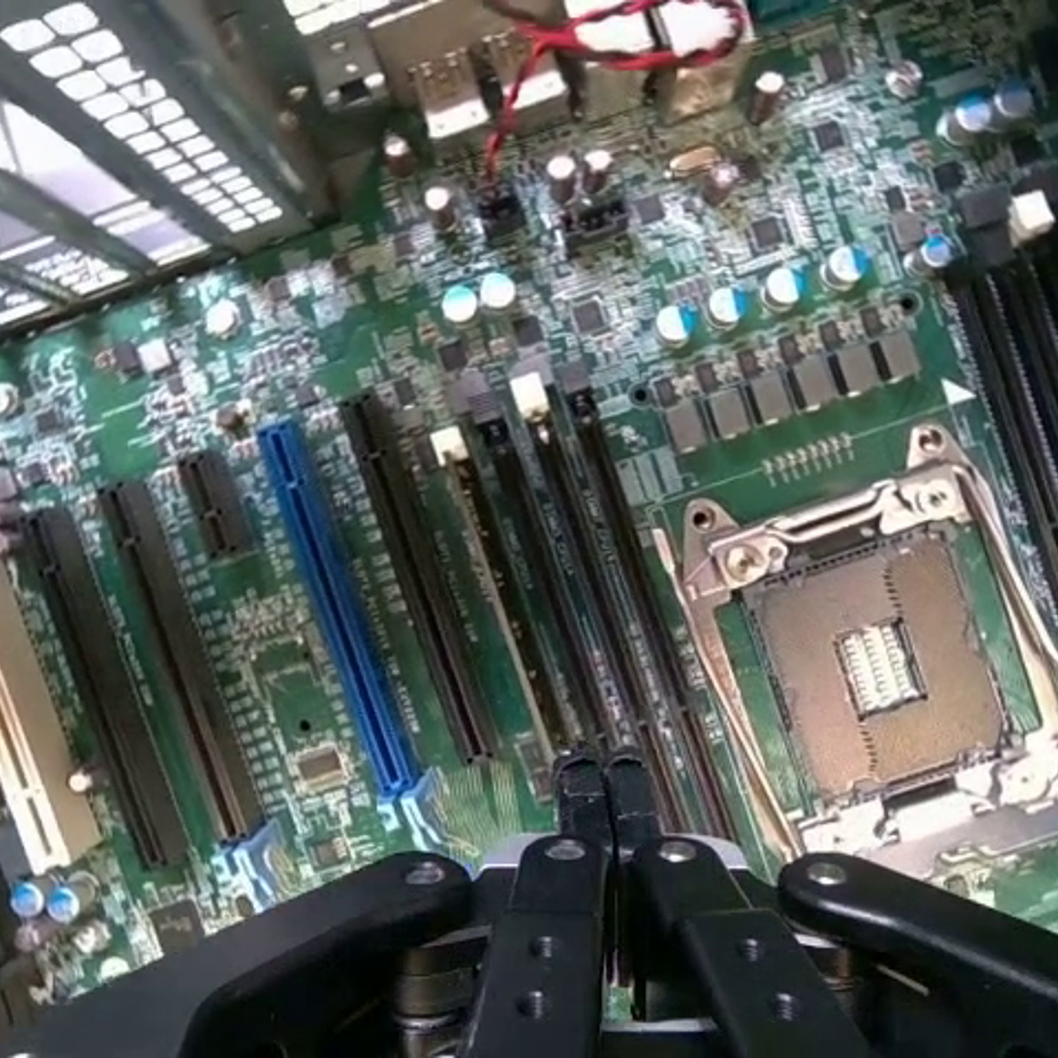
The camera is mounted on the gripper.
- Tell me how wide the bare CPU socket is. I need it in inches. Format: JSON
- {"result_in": 1.9}
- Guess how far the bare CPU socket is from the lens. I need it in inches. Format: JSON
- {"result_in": 8.0}
